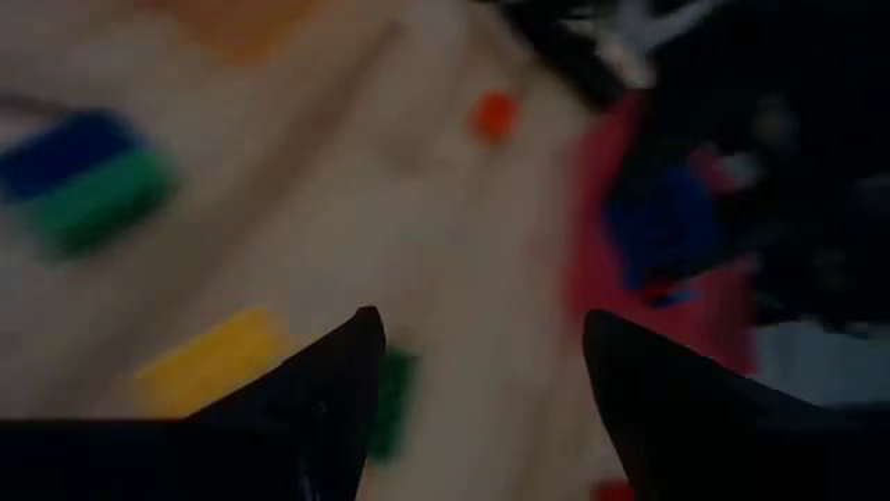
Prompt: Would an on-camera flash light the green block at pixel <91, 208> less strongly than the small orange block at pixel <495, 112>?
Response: no

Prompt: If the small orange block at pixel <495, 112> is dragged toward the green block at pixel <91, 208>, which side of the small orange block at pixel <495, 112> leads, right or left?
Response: left

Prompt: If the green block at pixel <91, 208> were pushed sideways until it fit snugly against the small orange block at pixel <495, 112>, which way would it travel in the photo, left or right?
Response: right

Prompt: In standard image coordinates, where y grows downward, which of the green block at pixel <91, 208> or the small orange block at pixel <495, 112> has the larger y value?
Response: the green block

